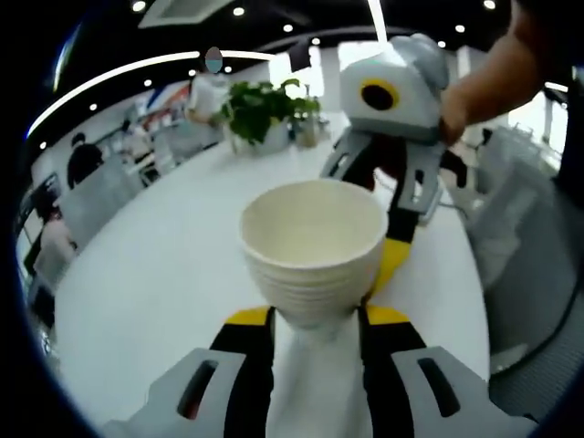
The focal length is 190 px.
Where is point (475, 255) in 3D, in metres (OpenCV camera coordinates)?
(0.261, 0.048, 0.224)

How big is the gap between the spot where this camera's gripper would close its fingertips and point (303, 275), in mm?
62

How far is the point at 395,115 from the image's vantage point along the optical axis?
11.6 centimetres

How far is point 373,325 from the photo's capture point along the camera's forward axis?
83 mm

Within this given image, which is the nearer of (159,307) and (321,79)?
(159,307)

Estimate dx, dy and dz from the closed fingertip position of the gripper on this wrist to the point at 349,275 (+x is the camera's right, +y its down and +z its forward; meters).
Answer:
(0.018, -0.030, -0.048)

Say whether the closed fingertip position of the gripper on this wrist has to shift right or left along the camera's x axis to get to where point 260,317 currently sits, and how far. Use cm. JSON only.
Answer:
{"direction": "left", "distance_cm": 2.5}

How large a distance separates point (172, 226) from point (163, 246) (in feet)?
0.240

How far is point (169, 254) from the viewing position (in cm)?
29.8

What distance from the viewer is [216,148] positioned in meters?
1.036

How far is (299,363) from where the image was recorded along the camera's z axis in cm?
15.1

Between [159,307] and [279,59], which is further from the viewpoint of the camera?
[279,59]

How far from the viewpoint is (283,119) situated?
2.085ft

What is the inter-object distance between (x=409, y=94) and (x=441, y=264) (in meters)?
0.214

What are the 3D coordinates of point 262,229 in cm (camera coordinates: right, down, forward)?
(-2.8, 0.3, 11.0)

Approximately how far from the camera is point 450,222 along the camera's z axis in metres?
0.275

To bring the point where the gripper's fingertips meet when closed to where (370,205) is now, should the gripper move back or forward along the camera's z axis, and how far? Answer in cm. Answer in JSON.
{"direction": "back", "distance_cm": 1.8}

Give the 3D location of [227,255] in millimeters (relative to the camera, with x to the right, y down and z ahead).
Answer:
(-131, 47, 282)

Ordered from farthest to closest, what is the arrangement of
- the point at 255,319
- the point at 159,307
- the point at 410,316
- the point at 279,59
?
1. the point at 279,59
2. the point at 159,307
3. the point at 410,316
4. the point at 255,319

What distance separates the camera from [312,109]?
25.18 inches

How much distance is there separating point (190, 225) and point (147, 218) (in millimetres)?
252

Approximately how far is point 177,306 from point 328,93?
5663mm

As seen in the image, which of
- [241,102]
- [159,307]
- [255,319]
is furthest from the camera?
[241,102]

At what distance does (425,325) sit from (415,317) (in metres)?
0.016

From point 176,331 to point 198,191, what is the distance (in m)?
0.445

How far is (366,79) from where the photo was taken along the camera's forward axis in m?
0.105

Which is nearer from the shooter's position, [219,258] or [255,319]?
[255,319]
